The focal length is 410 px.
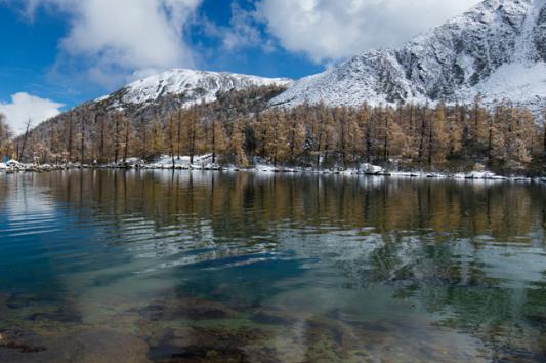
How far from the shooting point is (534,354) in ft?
35.2

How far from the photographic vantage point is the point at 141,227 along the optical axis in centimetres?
2442

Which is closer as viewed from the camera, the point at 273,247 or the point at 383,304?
the point at 383,304

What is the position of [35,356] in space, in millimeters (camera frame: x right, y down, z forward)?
(-5004, 3666, 8116)

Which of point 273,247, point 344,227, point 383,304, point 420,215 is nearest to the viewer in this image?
point 383,304

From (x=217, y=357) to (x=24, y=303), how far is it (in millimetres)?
6364

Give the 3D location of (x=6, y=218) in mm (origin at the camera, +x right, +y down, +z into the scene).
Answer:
(-17296, 2480, 24243)

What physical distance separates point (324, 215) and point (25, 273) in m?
23.4

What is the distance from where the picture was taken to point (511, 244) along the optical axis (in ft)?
81.4

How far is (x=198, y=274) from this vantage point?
15.5 metres

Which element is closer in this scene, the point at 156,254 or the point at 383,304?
the point at 383,304

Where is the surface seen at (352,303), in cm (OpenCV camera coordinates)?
(229, 370, 1352)

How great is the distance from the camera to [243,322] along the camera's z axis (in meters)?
11.2

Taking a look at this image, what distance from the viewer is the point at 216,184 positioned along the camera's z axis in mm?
65819

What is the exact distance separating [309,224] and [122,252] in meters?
14.5

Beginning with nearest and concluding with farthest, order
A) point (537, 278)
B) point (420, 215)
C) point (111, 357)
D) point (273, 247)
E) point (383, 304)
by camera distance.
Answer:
point (111, 357) → point (383, 304) → point (537, 278) → point (273, 247) → point (420, 215)

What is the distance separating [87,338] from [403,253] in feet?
51.0

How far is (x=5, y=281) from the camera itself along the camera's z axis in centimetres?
1278

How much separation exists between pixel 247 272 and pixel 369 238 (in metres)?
10.5

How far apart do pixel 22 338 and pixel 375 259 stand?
48.1 feet

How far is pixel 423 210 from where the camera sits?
3963 centimetres

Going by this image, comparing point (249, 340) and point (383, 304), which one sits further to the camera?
point (383, 304)

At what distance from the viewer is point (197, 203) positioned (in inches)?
1475
